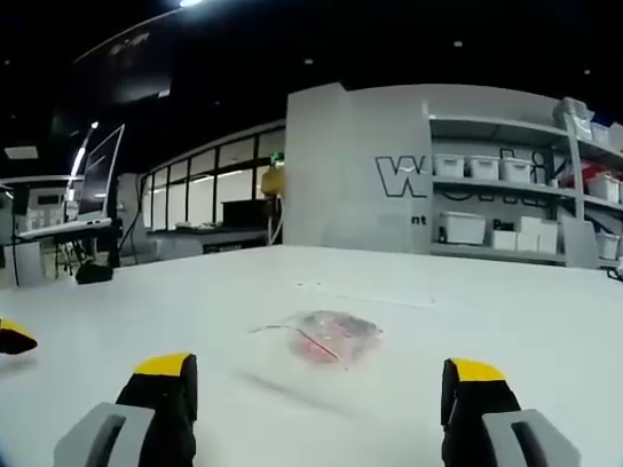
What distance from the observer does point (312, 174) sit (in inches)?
107.59

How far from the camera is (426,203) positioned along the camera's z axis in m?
2.352

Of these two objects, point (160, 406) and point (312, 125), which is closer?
point (160, 406)

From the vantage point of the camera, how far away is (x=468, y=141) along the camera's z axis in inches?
81.99

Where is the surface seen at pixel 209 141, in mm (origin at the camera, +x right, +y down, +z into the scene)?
(-1974, -1815, 4181)

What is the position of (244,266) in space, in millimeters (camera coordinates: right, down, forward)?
(-178, 85, 623)

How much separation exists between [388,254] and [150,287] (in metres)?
0.756

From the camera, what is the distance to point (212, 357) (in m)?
0.186

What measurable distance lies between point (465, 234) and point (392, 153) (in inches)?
46.47

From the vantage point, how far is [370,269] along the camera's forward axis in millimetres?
599

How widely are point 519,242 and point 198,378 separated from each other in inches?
92.71

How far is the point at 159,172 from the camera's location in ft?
16.588

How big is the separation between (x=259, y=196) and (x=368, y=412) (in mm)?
3964

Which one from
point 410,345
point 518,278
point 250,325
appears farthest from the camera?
point 518,278

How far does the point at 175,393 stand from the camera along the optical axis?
0.206 feet

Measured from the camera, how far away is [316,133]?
2690 mm

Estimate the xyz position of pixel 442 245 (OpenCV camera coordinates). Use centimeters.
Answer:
(110.5, 8.8, 183.9)

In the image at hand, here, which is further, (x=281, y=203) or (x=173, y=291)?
(x=281, y=203)

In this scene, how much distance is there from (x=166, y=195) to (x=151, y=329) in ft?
19.157

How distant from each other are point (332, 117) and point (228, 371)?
286.3 centimetres

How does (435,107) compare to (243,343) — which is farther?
(435,107)

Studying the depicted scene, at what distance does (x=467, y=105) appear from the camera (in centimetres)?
206.7

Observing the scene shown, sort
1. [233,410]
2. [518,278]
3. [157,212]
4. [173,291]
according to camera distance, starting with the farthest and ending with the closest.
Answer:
[157,212]
[518,278]
[173,291]
[233,410]
